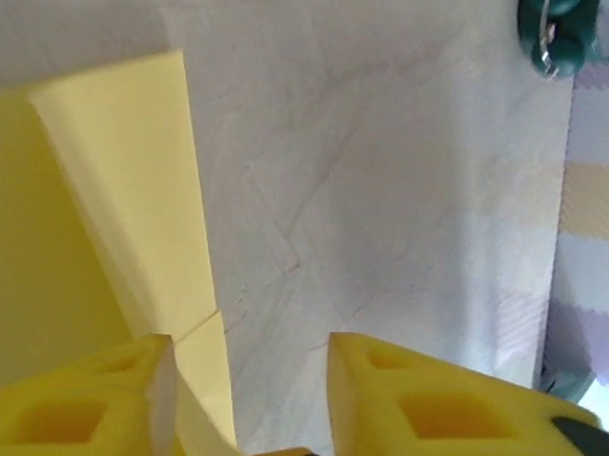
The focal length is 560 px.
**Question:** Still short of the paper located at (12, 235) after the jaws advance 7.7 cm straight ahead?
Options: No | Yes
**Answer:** No

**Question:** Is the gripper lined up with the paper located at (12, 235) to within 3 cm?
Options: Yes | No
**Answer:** No

